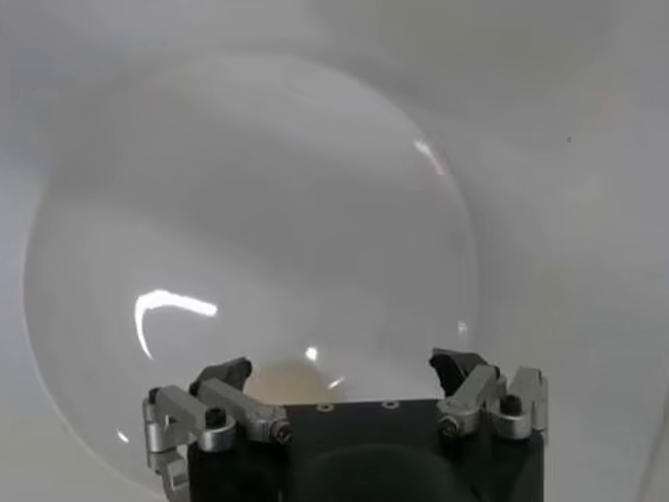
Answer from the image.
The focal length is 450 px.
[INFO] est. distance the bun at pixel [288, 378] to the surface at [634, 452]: 29.9 centimetres
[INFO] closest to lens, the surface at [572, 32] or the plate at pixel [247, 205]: The plate at pixel [247, 205]
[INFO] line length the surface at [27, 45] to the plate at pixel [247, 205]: 18.8 centimetres
